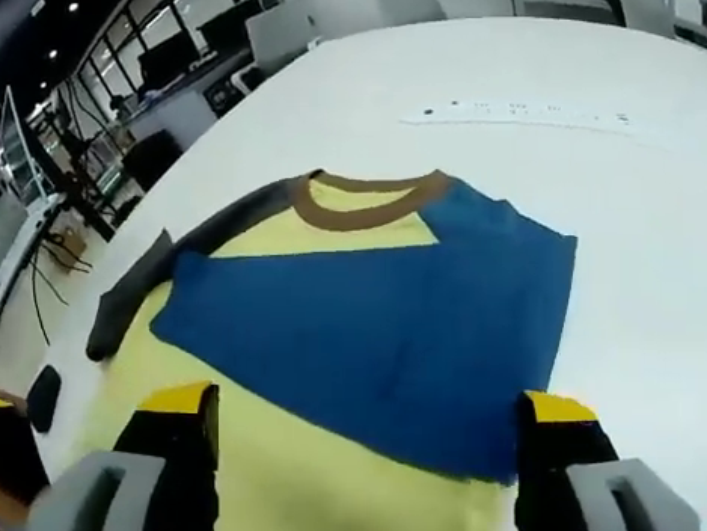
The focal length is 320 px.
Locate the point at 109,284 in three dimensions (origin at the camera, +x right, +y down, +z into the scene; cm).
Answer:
(-34.1, 3.2, 34.7)

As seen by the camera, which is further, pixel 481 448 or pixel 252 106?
pixel 252 106

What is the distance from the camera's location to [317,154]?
0.342 metres

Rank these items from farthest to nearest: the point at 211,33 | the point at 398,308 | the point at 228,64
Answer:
the point at 211,33
the point at 228,64
the point at 398,308

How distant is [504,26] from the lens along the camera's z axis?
1.658ft

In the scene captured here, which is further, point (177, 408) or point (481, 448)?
point (481, 448)

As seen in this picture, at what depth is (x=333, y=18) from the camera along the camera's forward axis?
1767 mm

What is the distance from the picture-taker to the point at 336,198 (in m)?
0.268

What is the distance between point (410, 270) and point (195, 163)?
457 mm

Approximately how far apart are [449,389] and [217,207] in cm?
31.9

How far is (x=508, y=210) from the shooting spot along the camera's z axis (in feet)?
0.662

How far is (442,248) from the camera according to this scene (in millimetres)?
200

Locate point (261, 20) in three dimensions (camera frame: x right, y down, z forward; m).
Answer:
(-0.627, -1.611, 1.574)

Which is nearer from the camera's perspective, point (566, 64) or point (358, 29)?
point (566, 64)

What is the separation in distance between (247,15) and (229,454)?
3.247m

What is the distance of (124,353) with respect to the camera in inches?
9.50

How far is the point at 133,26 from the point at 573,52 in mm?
5105

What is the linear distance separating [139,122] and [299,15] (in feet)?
4.733

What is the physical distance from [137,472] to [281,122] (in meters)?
0.484

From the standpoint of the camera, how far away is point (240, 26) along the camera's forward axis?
224.3 cm

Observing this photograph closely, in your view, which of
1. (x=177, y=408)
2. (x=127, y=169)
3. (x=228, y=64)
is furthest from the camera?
(x=127, y=169)

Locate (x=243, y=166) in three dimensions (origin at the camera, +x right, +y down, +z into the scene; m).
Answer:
(-0.149, -0.131, 0.393)

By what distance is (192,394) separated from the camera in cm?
9.2
